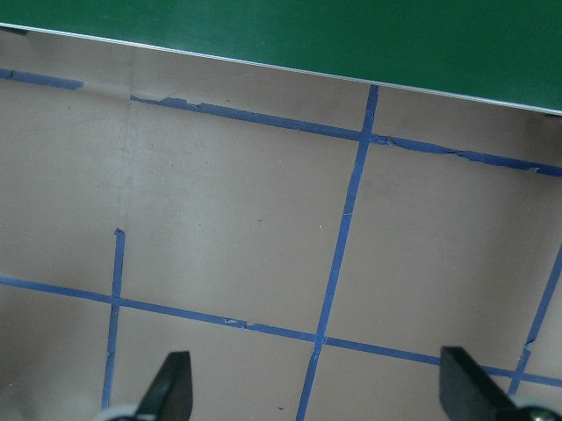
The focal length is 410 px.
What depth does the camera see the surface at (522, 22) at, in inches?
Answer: Roughly 13.0 in from the viewpoint.
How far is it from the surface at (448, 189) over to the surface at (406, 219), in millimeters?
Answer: I'd say 54 mm.
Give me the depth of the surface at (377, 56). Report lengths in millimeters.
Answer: Depth: 339 mm.
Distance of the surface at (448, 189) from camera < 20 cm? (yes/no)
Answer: no
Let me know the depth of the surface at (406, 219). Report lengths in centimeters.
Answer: Maybe 44.3 cm.
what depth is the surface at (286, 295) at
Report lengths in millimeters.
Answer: The depth is 471 mm.
